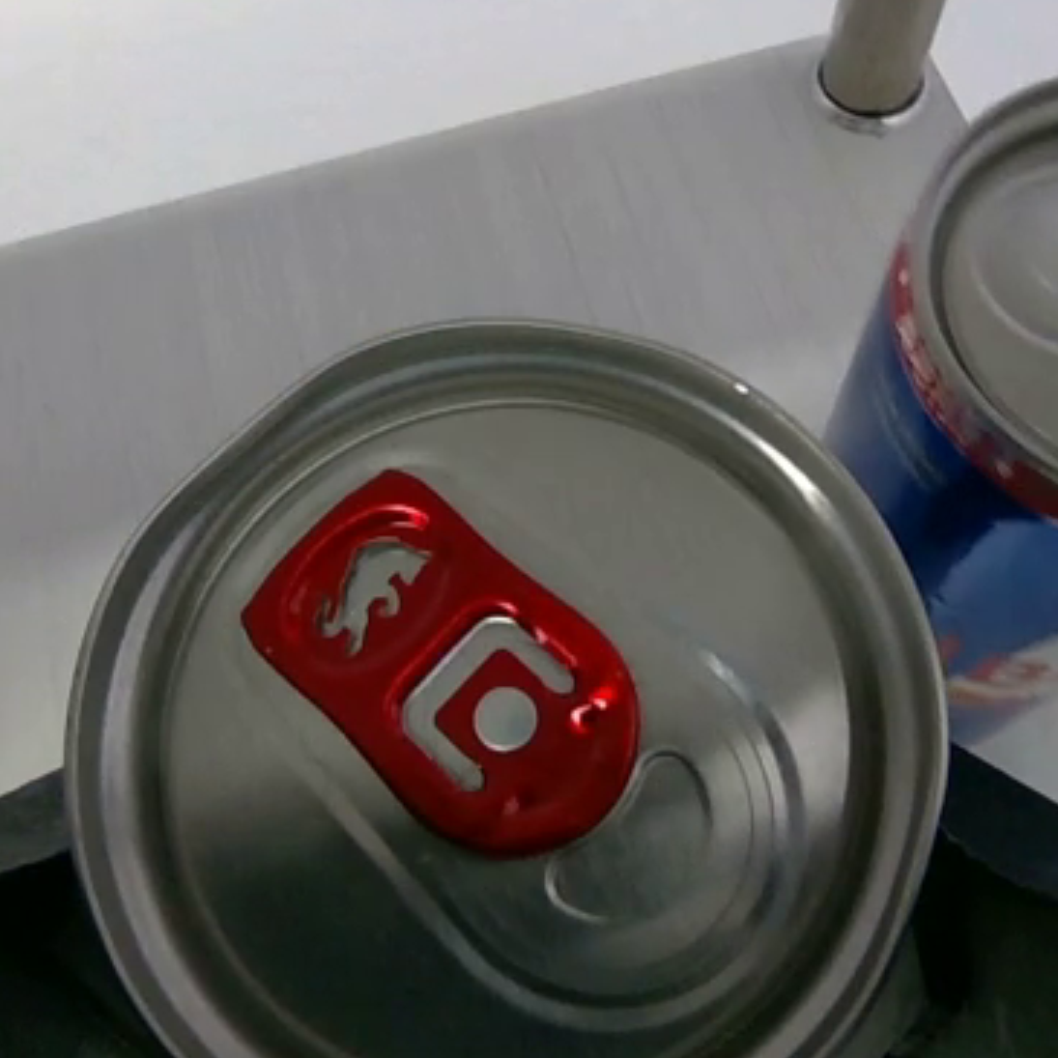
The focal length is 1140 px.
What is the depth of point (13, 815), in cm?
8.6
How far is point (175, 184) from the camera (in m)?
0.359
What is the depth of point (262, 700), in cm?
8.1
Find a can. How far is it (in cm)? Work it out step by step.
Location: (508, 708)
Opposite edges: (180, 1057), (848, 478)
Apparent size = √((848 − 180)² + (1057 − 478)²) = 884 px
Actual size ≈ 6.1 cm
Depth = focal length × actual size / apparent size = 1140 × 6.1 / 884 = 7.9 cm
